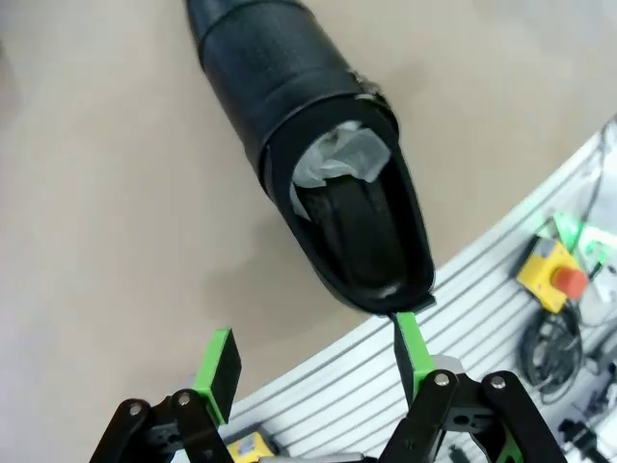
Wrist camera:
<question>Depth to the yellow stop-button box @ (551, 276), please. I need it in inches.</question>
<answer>Around 14.9 inches</answer>
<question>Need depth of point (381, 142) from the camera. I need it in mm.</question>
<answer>Around 167 millimeters</answer>
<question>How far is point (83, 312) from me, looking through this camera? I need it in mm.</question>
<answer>Around 249 millimeters</answer>
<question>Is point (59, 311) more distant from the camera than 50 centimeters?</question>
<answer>No</answer>
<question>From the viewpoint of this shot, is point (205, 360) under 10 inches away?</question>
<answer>Yes</answer>
